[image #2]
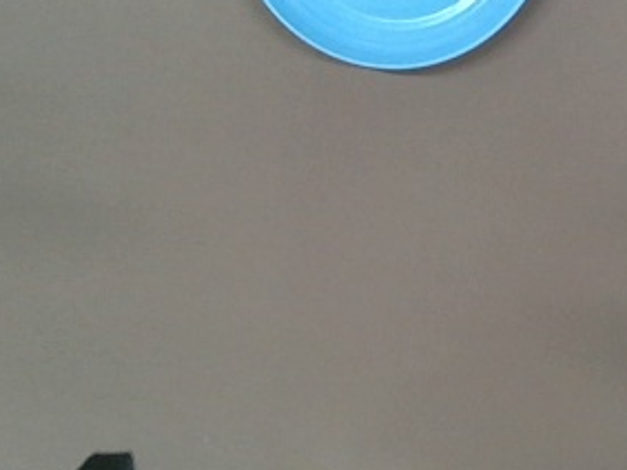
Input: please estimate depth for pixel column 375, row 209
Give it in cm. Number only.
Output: 59.3
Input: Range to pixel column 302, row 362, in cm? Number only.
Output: 63.8
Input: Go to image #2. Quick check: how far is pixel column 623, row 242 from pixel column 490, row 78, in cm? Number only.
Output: 14.6
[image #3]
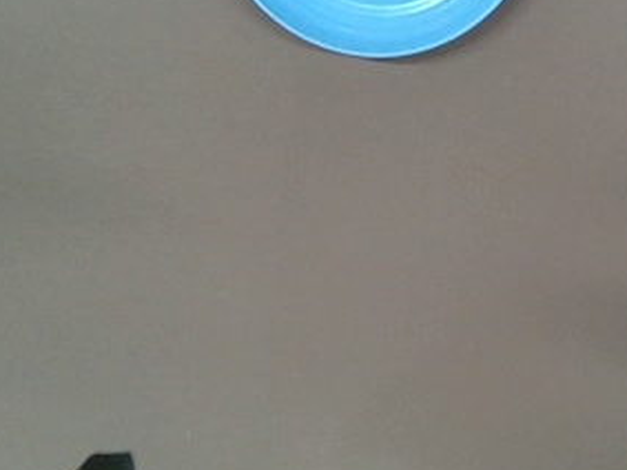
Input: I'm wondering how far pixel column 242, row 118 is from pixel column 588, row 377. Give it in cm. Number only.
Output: 29.7
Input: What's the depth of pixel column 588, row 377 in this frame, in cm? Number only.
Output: 58.8
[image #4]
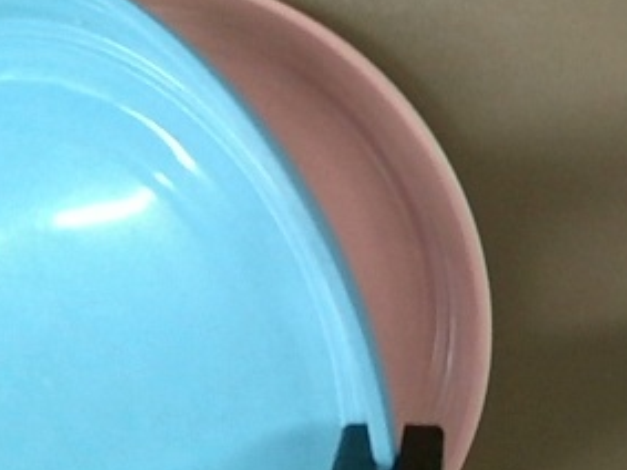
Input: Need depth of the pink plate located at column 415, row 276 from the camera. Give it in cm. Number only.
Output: 24.6
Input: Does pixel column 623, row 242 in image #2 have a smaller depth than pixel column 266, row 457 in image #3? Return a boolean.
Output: True
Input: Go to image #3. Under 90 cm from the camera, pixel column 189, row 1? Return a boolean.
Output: True
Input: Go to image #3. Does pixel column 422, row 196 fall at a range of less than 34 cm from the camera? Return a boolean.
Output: False
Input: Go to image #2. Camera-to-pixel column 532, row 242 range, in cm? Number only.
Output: 57.9
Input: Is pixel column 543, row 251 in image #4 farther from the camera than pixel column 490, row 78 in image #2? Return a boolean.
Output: False
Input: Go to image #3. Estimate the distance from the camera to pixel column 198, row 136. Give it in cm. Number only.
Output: 58.5
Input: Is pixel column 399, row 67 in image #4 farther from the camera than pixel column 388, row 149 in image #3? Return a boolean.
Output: False
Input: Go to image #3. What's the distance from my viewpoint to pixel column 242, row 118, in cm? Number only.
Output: 57.5
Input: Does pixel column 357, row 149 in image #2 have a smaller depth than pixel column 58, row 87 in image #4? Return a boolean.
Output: False
